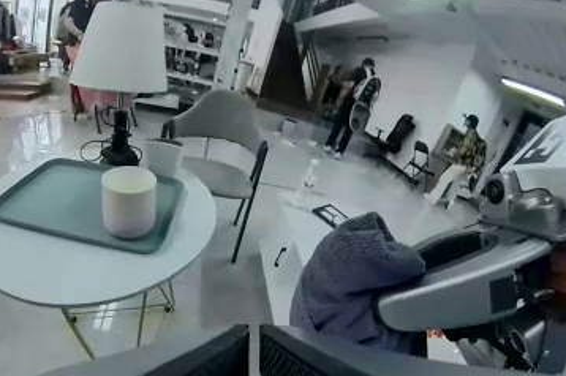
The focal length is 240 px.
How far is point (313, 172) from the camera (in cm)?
103.4
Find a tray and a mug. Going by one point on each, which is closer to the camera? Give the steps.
Tray: pixel (40, 203), depth ≈ 36.3 cm
Mug: pixel (127, 203), depth ≈ 32.5 cm
Compare the depths: 32.5 < 36.3
Closer to the camera: mug
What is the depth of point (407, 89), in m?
3.99
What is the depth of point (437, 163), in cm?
364.0
